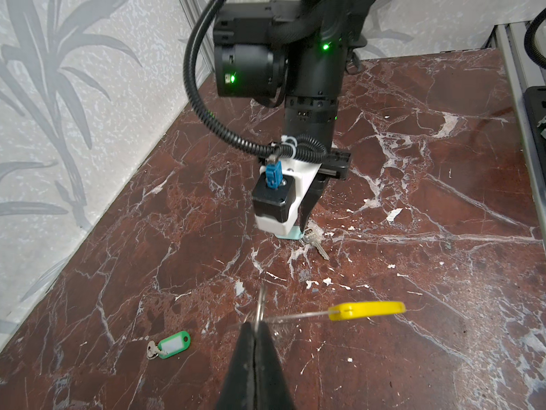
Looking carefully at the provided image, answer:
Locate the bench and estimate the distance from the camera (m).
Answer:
[426,213], 0.335 m

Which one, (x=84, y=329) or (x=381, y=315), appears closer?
(x=381, y=315)

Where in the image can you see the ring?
[365,309]

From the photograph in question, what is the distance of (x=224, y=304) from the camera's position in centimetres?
32.3

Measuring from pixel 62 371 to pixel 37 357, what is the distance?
0.066 metres

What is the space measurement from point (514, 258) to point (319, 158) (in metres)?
0.258

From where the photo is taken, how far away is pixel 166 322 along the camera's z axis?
1.073 feet

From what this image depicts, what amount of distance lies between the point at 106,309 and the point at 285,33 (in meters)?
0.441

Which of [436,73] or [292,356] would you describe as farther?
[436,73]

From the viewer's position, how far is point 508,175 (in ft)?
1.117

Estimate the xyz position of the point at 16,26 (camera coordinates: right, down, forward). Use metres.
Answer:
(-0.430, -0.280, 0.351)

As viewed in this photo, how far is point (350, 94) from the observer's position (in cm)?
51.4

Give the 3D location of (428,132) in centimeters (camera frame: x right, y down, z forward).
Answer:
(26.1, -11.6, 41.1)

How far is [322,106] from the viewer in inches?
8.92

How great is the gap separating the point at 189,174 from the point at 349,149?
0.327 metres

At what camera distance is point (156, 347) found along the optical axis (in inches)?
11.98

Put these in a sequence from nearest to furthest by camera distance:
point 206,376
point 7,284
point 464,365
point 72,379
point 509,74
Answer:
1. point 464,365
2. point 206,376
3. point 72,379
4. point 7,284
5. point 509,74

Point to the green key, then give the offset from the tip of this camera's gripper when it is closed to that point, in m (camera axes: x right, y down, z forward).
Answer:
[169, 345], offset (-0.134, 0.127, 0.208)

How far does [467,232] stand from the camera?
311 millimetres

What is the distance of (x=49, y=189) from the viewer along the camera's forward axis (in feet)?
1.379
